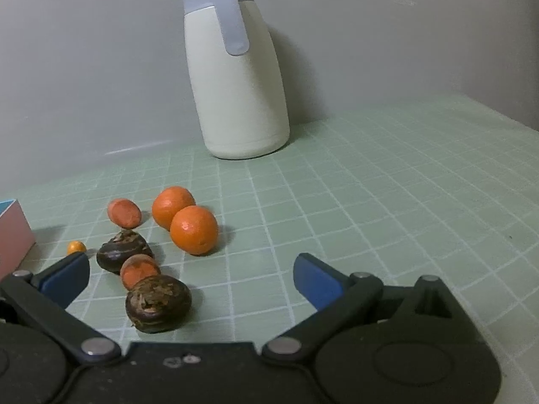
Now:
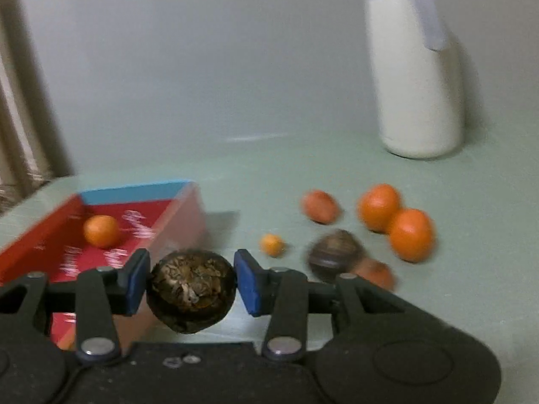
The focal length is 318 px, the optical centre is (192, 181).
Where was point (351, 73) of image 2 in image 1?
[178, 85]
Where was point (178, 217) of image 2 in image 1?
out of view
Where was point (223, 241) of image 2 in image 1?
[47, 252]
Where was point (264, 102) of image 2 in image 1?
[100, 121]
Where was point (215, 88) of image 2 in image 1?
[56, 112]
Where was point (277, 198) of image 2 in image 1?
[97, 209]
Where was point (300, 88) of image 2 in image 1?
[131, 104]
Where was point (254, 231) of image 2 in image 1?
[71, 240]
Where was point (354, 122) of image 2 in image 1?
[185, 131]
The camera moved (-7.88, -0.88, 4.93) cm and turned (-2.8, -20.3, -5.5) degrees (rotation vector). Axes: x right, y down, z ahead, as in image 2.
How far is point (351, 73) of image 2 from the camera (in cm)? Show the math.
Same point in image 1: (178, 85)
Lens distortion: too large to triangulate
Estimated depth ≈ 43.7 cm
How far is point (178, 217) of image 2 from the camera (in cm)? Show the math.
Same point in image 1: out of view, so can't triangulate
Estimated depth ≈ 27.8 cm
